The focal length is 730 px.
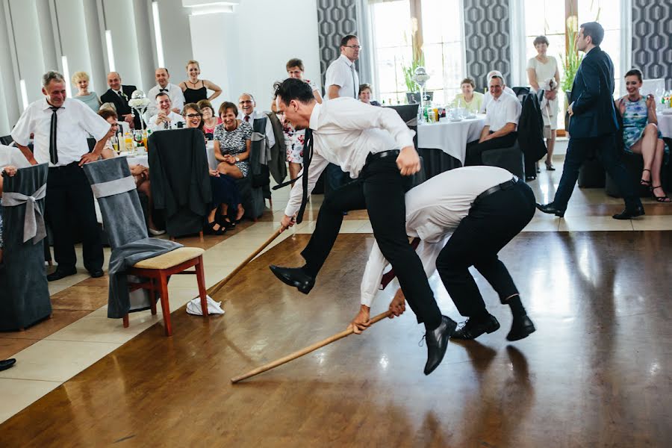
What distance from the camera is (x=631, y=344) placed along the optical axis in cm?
330

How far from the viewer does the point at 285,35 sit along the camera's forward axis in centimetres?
1103

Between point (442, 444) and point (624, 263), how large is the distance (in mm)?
2544

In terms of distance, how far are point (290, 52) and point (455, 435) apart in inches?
361

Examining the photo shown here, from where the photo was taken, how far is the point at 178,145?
6.24m

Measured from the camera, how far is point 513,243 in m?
5.28

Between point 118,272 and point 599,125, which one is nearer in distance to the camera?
point 118,272

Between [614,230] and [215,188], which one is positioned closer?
[614,230]

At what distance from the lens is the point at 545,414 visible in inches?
107

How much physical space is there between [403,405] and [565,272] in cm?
202

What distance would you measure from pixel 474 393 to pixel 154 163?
403 centimetres

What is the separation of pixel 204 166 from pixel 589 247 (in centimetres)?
321

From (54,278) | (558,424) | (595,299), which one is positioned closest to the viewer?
(558,424)

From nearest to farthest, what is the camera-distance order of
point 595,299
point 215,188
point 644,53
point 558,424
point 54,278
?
point 558,424
point 595,299
point 54,278
point 215,188
point 644,53

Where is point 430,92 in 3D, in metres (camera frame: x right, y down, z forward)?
(1.38, -1.92, 10.66)

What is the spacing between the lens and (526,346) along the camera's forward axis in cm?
339

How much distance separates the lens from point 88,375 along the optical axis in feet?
11.3

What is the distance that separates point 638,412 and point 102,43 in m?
9.97

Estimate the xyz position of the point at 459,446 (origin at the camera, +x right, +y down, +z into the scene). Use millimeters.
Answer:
(429, 774, 2539)

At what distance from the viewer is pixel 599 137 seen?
5723 millimetres

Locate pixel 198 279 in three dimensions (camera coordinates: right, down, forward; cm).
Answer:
(-76, 31, 406)

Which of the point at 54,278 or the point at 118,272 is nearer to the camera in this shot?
the point at 118,272

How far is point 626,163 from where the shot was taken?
21.7ft
